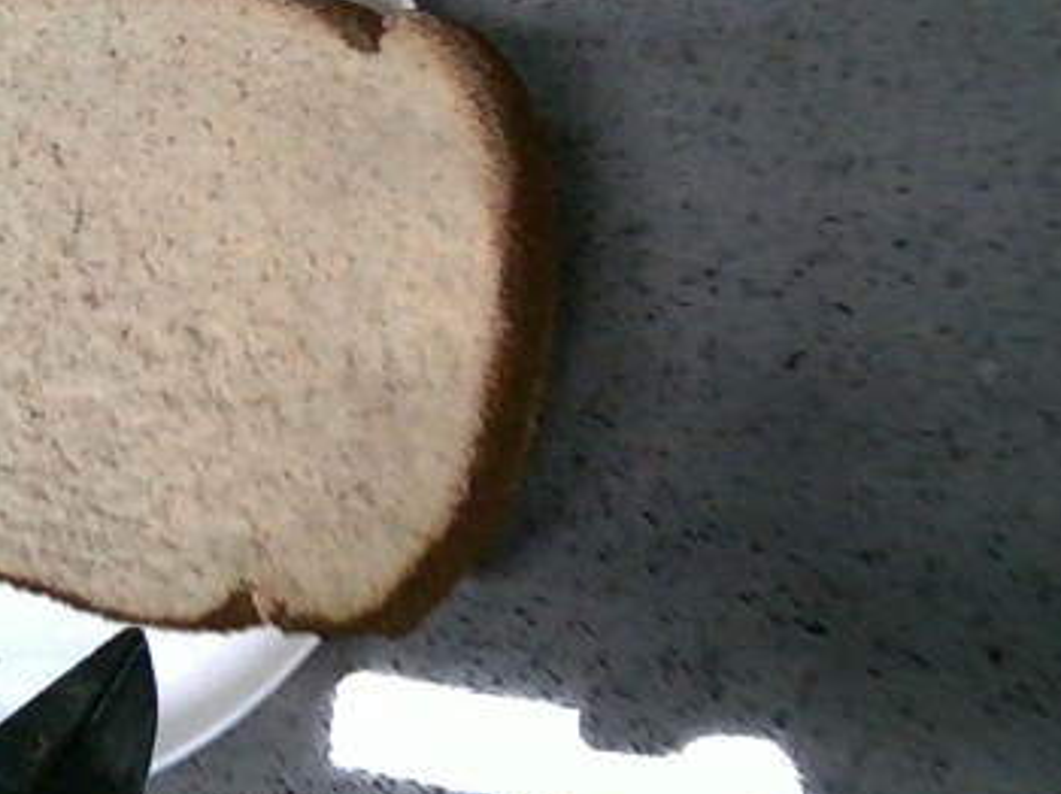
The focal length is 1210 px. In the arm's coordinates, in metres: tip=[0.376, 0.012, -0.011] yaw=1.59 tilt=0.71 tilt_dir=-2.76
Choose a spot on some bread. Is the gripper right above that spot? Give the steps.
Bread: at (195, 319)
Where the gripper would land: (745, 615)
Error right in the picture ≈ -0.081 m
Error up in the picture ≈ 0.043 m
Picture right, in the arm's axes = (cos(yaw), sin(yaw)) = (cos(1.59), sin(1.59)) = (-0.019, 1.000)
Picture up, in the arm's axes = (-sin(yaw), cos(yaw)) = (-1.000, -0.019)
Move = error right × picture right + error up × picture up = -0.081 × (-0.019, 1.000) + 0.043 × (-1.000, -0.019) = (-0.041, -0.082) m
Target = tip + move = (0.376, 0.012) + (-0.041, -0.082) = (0.335, -0.070) m
Distance to move = √((-0.041)² + (-0.082)²) = 0.092 m
Lined up (within 0.02 m)? 0.092 ≥ 0.02, so no
